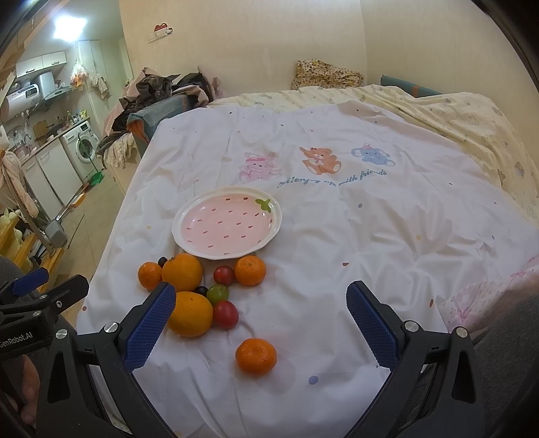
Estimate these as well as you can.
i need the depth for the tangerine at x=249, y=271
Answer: 27.9cm
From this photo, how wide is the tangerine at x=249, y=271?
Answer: 4.4cm
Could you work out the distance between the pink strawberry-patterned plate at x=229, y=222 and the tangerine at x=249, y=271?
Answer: 14.3cm
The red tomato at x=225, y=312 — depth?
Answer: 23.4cm
